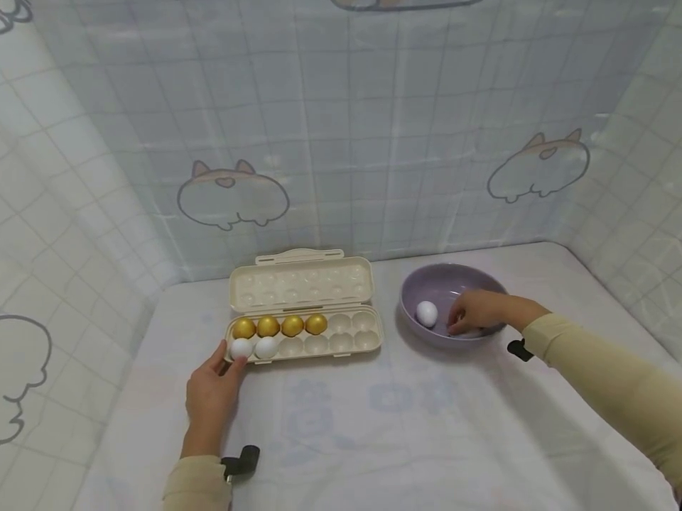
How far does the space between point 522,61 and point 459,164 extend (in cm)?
19.3

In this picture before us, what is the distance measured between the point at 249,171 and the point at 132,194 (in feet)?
0.79

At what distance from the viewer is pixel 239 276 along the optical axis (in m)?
0.71

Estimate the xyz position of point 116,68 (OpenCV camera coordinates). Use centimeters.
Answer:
(-31.7, -29.3, 46.9)

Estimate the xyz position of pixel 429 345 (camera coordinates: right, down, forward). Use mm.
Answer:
(172, 194, 639)

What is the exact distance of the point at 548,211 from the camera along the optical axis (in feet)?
2.47

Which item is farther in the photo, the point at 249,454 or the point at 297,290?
the point at 297,290

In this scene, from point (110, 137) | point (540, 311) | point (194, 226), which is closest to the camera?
point (540, 311)

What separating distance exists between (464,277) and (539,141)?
1.021ft

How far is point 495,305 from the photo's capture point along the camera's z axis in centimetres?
50.9

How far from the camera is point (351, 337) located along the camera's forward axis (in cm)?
64.3

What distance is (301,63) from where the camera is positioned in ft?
1.55

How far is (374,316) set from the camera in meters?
0.66

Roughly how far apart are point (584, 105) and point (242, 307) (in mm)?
748

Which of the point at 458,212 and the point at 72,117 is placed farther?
the point at 458,212

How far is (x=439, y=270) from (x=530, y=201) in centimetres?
27.6

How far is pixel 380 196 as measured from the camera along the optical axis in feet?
2.19

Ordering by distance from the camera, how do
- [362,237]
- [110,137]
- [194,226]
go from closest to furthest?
[110,137], [194,226], [362,237]

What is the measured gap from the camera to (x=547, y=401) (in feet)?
1.76

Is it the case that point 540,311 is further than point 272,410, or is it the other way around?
point 272,410

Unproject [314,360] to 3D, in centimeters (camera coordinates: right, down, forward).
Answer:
(-5.2, 22.3, 63.1)

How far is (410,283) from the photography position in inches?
26.53

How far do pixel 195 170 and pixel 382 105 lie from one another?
1.134 feet
